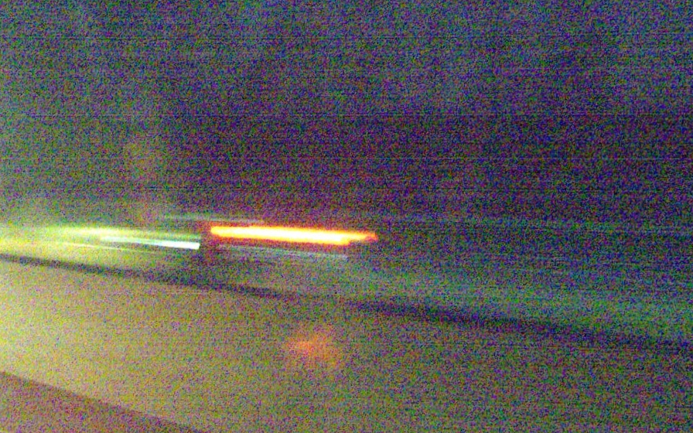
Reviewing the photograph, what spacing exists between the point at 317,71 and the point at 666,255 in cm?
2363

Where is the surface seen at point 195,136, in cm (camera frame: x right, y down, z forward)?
(-946, -485, 4749)

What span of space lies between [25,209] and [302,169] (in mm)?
18021

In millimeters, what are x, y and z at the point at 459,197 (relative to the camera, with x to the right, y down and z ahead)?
(4663, -850, 34885)

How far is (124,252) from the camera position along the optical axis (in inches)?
757

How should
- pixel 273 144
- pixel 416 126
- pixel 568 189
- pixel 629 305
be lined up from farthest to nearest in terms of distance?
pixel 273 144, pixel 416 126, pixel 568 189, pixel 629 305

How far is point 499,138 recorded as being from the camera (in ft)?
126

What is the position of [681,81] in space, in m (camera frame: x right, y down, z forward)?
(14.04, -5.76, 36.36)

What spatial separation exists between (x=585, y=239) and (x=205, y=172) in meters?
22.6

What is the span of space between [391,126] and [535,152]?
23.2ft

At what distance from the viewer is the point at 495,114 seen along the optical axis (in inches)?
1553

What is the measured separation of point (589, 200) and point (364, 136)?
13.0 metres

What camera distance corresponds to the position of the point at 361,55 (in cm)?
4263

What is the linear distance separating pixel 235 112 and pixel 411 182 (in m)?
15.5

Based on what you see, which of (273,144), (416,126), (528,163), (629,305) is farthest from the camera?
(273,144)

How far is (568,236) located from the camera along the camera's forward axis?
29278mm

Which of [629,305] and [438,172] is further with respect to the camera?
[438,172]

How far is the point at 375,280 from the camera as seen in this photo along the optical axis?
1286cm

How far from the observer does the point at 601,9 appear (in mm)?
39160

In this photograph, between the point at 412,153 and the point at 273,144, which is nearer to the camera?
the point at 412,153

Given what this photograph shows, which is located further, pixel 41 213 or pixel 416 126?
pixel 41 213

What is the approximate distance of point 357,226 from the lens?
13.0 m

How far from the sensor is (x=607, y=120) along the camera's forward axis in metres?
35.9
